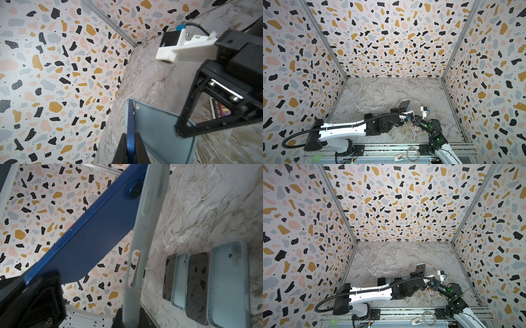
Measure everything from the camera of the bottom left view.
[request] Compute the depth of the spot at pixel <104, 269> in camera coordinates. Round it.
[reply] 32 inches
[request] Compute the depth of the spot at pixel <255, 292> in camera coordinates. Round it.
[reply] 8 inches
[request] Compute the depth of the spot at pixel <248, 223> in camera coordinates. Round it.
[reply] 9 inches
